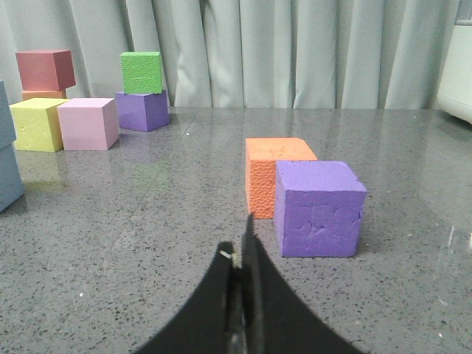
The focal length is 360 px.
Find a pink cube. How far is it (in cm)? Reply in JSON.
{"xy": [88, 123], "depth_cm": 49.8}
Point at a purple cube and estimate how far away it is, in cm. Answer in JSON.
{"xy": [319, 209], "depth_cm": 26.8}
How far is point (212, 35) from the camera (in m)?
0.734
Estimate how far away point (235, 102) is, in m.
0.772
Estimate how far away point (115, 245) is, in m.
0.299
